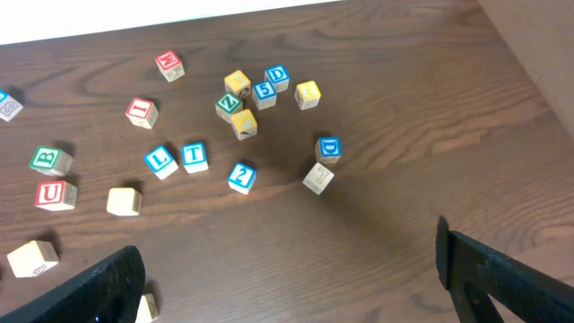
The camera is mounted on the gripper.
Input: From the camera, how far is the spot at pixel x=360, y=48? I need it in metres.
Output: That's 0.543 metres.
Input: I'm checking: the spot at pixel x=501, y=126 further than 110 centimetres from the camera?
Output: no
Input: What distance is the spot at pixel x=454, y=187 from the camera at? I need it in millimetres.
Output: Close to 460 millimetres.
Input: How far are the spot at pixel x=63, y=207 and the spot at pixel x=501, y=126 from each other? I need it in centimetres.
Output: About 70.2 centimetres apart.
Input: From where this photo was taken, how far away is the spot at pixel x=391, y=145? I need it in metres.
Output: 0.474 metres, roughly.
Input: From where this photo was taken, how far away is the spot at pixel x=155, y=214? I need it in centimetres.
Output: It's about 39.3 centimetres away.
